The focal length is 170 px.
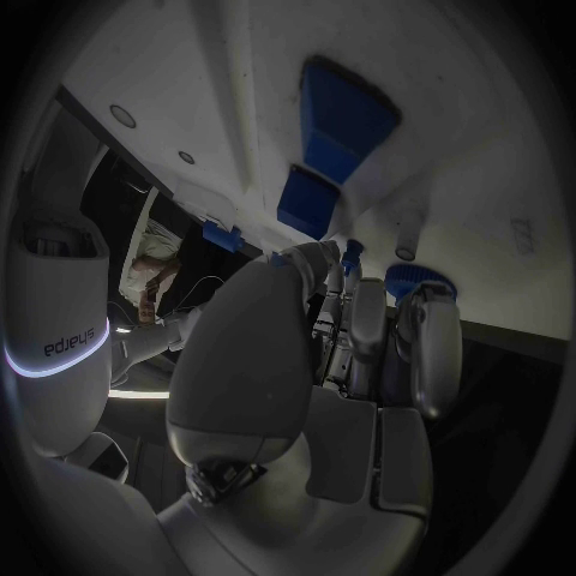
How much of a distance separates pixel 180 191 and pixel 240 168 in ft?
0.379

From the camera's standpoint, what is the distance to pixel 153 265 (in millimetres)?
1068

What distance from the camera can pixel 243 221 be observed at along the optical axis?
20.6 cm

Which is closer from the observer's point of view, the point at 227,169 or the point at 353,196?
the point at 353,196

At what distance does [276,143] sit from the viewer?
5.2 centimetres

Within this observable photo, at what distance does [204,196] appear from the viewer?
0.483 feet

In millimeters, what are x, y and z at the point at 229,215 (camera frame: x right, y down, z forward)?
(-68, -65, 168)

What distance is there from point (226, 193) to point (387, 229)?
0.140 metres

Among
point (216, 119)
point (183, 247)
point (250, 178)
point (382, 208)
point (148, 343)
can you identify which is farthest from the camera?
point (183, 247)

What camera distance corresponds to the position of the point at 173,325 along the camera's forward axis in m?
0.510

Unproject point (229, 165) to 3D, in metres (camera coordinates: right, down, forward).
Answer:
(-0.035, -0.056, 0.079)

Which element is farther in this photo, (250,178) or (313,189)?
(250,178)

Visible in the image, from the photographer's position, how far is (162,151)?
0.267 ft

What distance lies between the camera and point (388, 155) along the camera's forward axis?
36 mm

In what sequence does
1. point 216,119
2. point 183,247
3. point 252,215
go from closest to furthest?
point 216,119 → point 252,215 → point 183,247

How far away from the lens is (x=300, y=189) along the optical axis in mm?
62

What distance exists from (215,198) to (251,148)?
0.098m

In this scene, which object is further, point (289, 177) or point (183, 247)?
point (183, 247)

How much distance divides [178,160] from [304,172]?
0.328 feet

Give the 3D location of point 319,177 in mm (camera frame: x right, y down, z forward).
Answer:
(12, -37, 61)

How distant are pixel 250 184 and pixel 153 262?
148.2cm

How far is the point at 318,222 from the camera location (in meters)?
0.063
